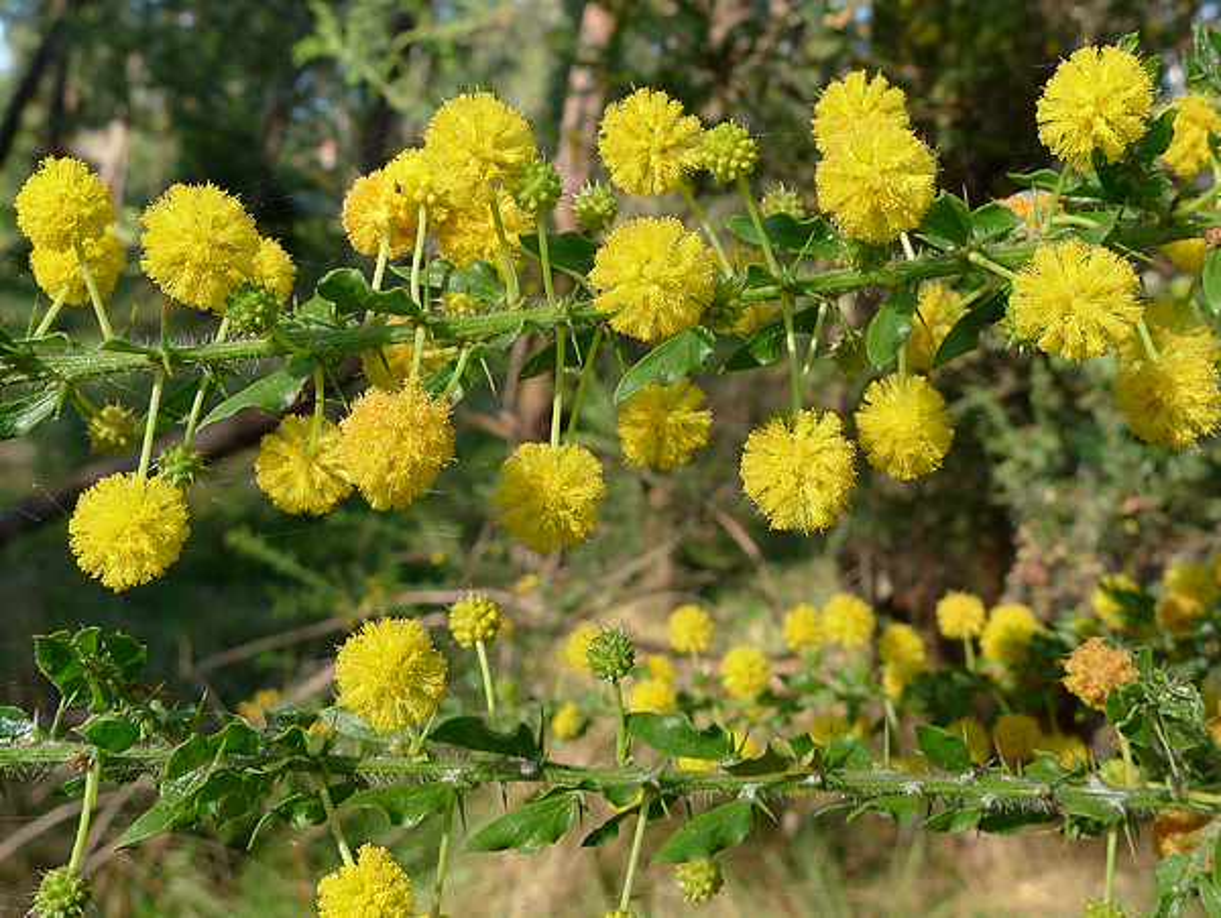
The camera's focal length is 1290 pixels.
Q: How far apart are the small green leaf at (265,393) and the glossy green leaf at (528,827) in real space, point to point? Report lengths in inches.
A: About 1.8 in.
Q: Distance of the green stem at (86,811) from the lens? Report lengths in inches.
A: About 4.4 in.
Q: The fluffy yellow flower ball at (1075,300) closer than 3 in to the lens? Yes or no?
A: No.
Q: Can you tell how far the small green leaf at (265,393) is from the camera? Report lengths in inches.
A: About 4.5 in.
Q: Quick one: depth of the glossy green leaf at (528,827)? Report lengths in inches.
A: About 4.7 in.
